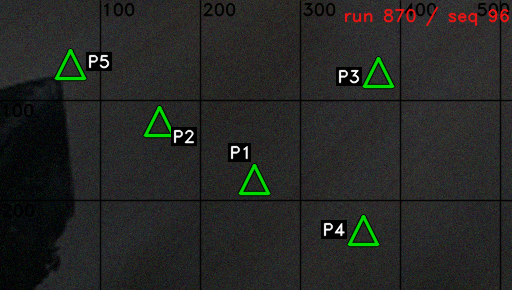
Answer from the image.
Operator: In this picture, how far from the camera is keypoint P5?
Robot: That's 14.1 cm.
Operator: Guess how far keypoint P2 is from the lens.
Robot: I'd estimate 13.6 cm.
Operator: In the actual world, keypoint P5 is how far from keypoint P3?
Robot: Somewhere around 7.0 cm.
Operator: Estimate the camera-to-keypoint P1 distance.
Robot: Depth: 13.1 cm.
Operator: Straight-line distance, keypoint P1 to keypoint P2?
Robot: They're about 2.4 cm apart.
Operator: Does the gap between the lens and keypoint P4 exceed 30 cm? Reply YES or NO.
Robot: NO
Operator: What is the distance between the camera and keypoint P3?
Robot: 14.2 cm, roughly.
